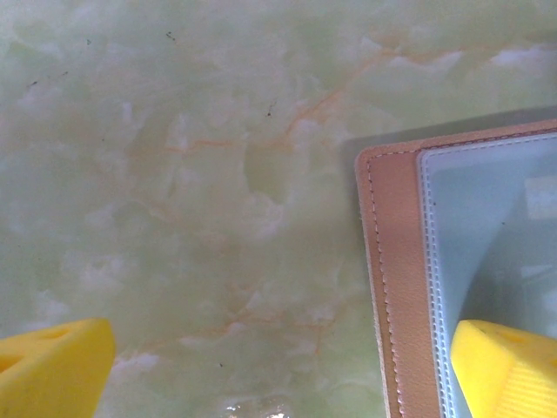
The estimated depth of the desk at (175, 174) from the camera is 11.1 centimeters.
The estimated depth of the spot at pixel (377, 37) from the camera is 10.7 centimeters.
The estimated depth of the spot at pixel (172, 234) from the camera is 11.0 centimeters.
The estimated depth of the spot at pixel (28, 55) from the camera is 11.8 centimeters.
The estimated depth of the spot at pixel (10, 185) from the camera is 11.6 centimeters.
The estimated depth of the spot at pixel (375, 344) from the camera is 10.2 centimeters.
